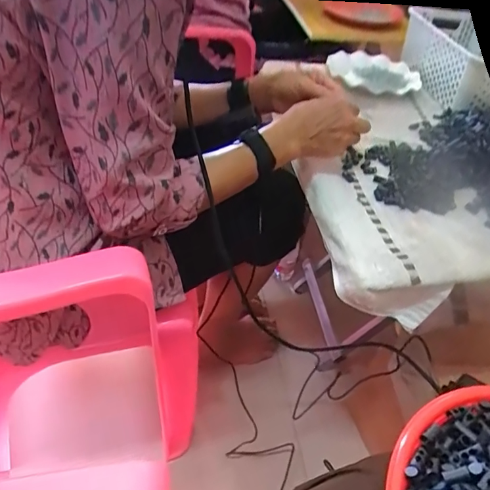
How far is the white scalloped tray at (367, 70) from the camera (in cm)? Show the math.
Endpoints: (326, 60), (421, 86)
Physical size ≈ 19.6 cm
Size in pixels = √((421 - 326)² + (86 - 60)²) = 98 px
Focal length ≈ 450 px
Distance = focal length × physical size / size in pixels = 450 × 19.6 / 98 = 90.0 cm
